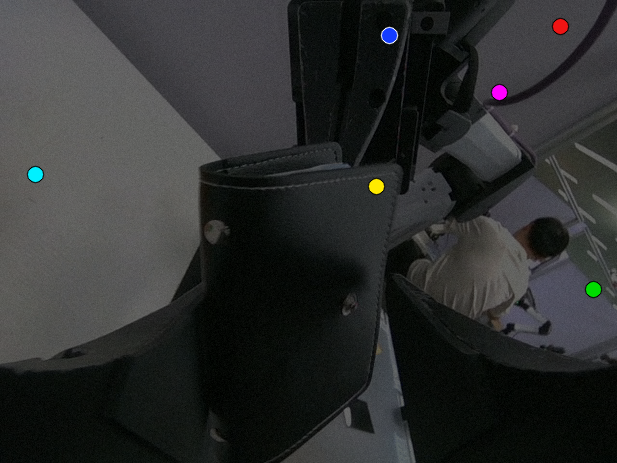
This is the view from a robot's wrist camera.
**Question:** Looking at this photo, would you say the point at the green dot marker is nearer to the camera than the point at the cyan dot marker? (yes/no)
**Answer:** No

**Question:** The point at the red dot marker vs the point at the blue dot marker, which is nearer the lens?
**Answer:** The point at the blue dot marker, I think.

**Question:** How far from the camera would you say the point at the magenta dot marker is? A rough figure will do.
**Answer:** About 0.69 m.

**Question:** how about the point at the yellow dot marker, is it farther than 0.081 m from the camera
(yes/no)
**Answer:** Yes

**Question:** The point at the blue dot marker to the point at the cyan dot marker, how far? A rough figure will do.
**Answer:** I get 0.37 m.

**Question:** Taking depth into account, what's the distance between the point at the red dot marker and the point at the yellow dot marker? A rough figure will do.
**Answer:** Around 0.73 m.

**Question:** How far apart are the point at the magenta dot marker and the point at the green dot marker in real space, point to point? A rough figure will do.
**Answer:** I get 3.74 m.

